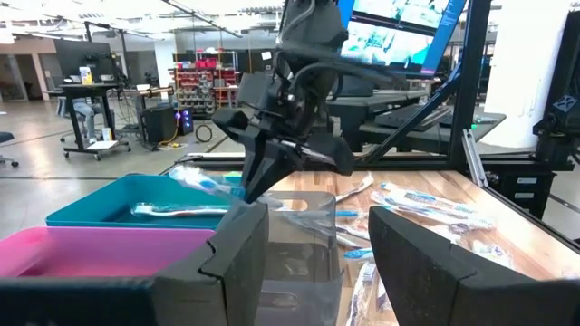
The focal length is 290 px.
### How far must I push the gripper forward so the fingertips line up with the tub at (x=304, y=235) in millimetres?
237

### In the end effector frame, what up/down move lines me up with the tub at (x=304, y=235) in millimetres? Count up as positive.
-164

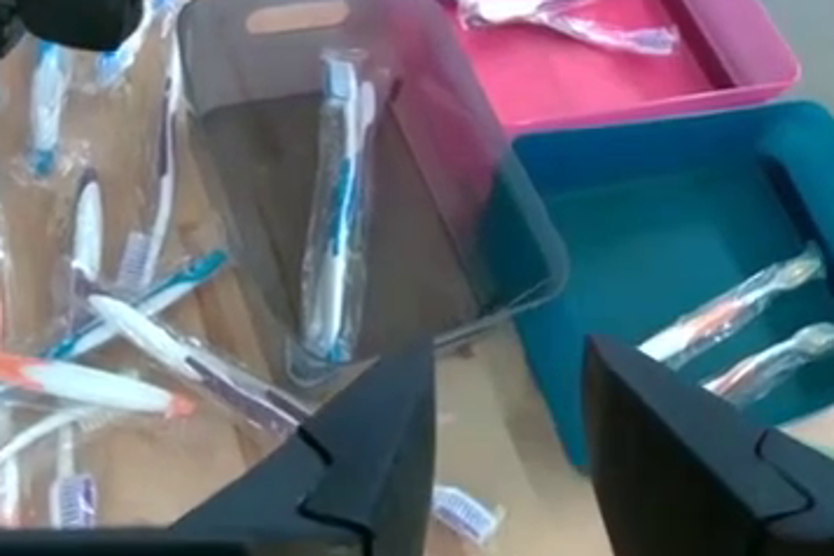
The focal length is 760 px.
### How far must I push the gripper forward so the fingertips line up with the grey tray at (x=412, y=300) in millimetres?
281

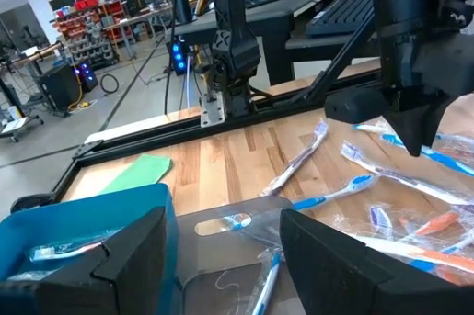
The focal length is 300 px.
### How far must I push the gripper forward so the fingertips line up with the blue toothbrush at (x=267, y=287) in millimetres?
130

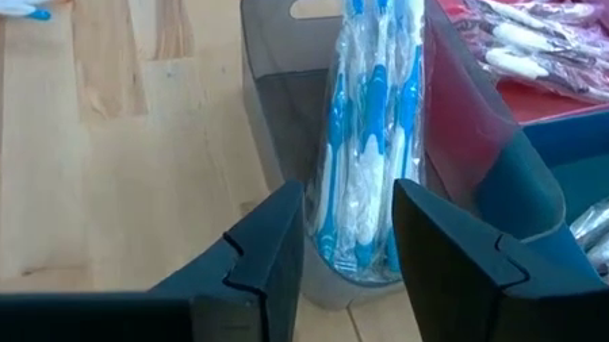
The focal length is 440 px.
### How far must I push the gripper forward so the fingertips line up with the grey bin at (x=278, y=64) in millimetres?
237

